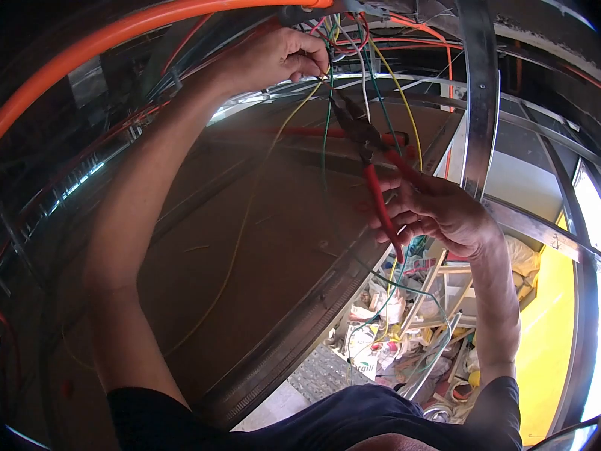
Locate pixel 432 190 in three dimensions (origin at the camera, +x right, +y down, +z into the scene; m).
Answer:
(0.142, -0.038, 0.218)

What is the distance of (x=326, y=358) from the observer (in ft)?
4.852

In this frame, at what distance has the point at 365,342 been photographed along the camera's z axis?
2.571 metres

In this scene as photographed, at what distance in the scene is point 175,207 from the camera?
0.514 meters

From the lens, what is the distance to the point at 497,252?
0.628 ft

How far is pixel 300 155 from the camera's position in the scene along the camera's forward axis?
1.573 ft

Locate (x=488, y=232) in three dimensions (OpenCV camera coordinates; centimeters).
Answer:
(19.9, 0.7, 18.3)

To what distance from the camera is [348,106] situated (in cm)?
23.4

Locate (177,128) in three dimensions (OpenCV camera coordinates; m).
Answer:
(-0.113, -0.089, 0.176)

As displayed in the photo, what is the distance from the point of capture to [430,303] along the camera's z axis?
7.736ft

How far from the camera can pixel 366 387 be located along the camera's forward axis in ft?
1.414

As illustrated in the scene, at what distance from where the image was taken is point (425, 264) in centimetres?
272.1
